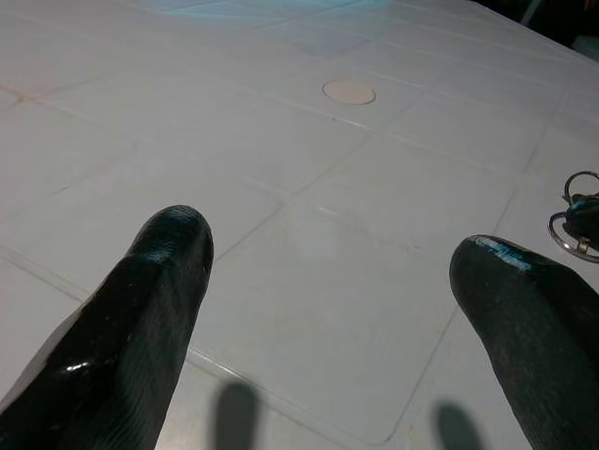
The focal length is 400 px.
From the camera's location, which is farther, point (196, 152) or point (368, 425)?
point (196, 152)

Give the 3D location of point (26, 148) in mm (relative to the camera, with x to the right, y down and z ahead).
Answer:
(-161, -45, 237)

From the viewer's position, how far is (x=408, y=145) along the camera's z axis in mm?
290

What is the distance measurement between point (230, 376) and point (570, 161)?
294mm

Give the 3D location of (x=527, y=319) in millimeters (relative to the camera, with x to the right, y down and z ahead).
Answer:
(43, 18, 74)

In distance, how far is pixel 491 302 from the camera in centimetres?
8.6

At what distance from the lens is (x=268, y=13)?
49.5 centimetres

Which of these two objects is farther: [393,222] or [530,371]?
[393,222]

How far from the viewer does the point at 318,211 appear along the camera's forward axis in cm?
22.5

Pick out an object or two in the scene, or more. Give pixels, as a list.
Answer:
- key rings (578, 213)

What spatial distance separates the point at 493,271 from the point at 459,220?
15.6 cm

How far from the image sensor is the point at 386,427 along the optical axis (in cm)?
14.3

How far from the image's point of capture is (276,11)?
503 mm

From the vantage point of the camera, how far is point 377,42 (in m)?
0.458

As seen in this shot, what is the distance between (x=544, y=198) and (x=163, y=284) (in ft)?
0.866

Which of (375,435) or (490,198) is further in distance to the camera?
(490,198)

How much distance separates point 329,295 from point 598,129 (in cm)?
32.3

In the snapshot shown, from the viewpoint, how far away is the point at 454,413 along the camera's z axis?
5.87 inches
